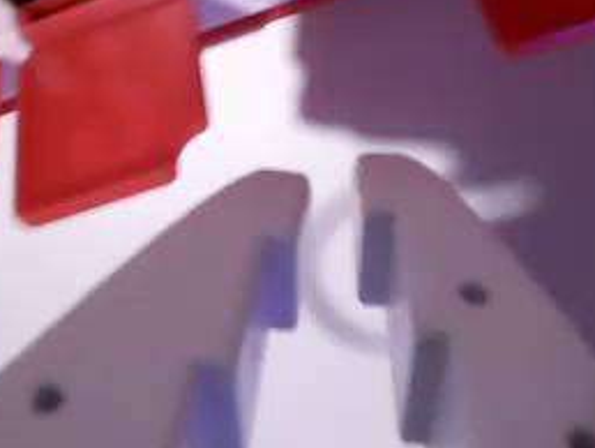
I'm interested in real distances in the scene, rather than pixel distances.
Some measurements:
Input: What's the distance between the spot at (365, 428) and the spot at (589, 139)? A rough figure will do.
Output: 3 inches
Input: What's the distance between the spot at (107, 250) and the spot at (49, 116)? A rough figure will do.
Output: 2 inches
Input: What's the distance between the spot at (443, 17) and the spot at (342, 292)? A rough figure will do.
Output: 2 inches
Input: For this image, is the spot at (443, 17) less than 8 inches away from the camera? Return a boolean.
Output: True
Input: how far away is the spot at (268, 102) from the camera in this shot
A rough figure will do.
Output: 5 inches
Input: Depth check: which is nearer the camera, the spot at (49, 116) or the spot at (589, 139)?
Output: The spot at (49, 116)
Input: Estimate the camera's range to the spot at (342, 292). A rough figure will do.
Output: 6 inches
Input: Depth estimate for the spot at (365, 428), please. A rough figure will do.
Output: 6 inches
